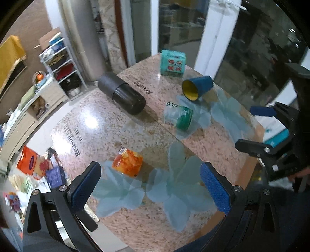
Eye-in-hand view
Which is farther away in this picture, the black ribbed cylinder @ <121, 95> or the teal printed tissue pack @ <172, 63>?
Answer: That's the teal printed tissue pack.
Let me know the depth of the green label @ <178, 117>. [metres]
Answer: About 0.302 m from the camera.
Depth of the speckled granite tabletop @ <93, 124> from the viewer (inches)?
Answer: Its depth is about 14.0 in.
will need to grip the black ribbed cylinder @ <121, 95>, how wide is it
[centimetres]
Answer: Around 7.0 cm across.
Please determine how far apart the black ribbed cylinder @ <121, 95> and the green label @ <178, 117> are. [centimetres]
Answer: My estimate is 17.0 cm.
